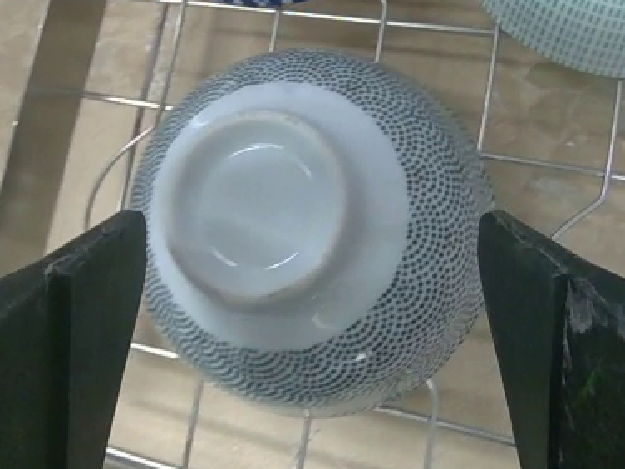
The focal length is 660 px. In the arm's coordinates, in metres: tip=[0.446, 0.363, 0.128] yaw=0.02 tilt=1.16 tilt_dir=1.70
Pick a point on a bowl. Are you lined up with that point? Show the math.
Bowl: at (311, 193)
Where the gripper would land, going straight down: (318, 229)
Offset right in the image ≈ -0.002 m
Offset up in the image ≈ 0.009 m
Image right, in the arm's axes = (cos(yaw), sin(yaw)) = (cos(0.02), sin(0.02)) = (1.000, 0.020)
Image up, in the arm's axes = (-sin(yaw), cos(yaw)) = (-0.020, 1.000)
Move = offset right × image right + offset up × image up = -0.002 × (1.000, 0.020) + 0.009 × (-0.020, 1.000) = (-0.002, 0.009) m
Goal = tip + move = (0.446, 0.363) + (-0.002, 0.009) = (0.444, 0.372) m
Distance to move = √((-0.002)² + 0.009²) = 0.009 m
Lined up (within 0.02 m)? 0.009 < 0.02, so yes
